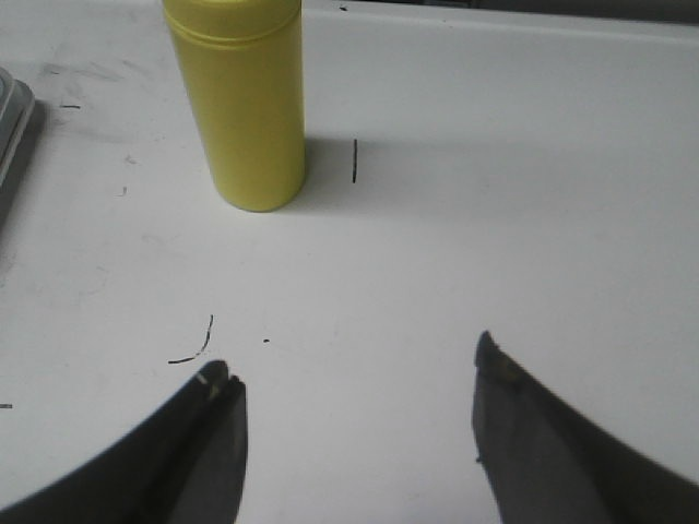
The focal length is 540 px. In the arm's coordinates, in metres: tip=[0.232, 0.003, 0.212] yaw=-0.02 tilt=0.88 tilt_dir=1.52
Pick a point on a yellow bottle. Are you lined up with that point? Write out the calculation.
Yellow bottle: pixel (236, 46)
Where the gripper would land if lowered straight down: (347, 492)
Gap right in the picture ≈ -0.048 m
Gap up in the picture ≈ 0.163 m
Picture right, in the arm's axes = (cos(yaw), sin(yaw)) = (cos(-0.02), sin(-0.02)) = (1.000, -0.020)
Picture up, in the arm's axes = (-sin(yaw), cos(yaw)) = (0.020, 1.000)
Move = gap right × picture right + gap up × picture up = -0.048 × (1.000, -0.020) + 0.163 × (0.020, 1.000) = (-0.045, 0.164) m
New position = tip + move = (0.232, 0.003) + (-0.045, 0.164) = (0.187, 0.167) m
Length of the move = √((-0.045)² + 0.164²) = 0.170 m
Lined up (within 0.02 m)? 0.170 ≥ 0.02, so no
